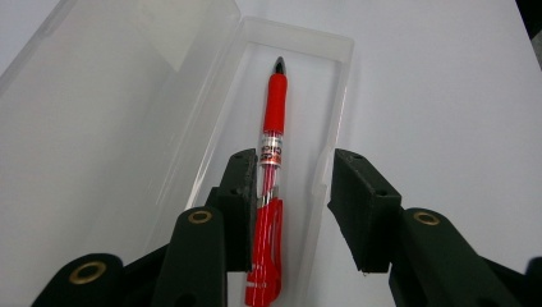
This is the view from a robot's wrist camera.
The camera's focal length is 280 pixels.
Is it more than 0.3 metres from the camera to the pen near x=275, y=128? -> No.
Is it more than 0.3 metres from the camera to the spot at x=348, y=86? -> No.
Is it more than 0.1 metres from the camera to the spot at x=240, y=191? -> No.
